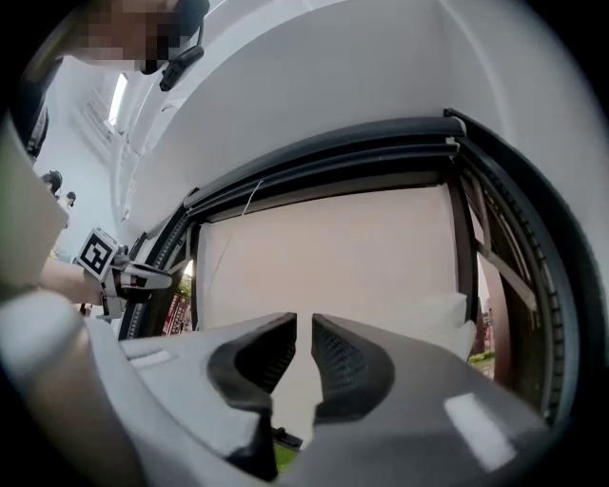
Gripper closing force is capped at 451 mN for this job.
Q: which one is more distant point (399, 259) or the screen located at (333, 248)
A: screen located at (333, 248)
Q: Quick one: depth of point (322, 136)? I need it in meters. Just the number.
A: 0.249
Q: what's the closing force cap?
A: 451 mN
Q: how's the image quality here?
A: Bright, a bit soft, strong fisheye distortion
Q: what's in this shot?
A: A fisheye view past a gripper's jaws toward a pale, flat panel in a dark frame, with a person at the upper left and a square black-and-white marker on a device at the left.
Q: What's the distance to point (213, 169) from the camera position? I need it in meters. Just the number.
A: 0.448
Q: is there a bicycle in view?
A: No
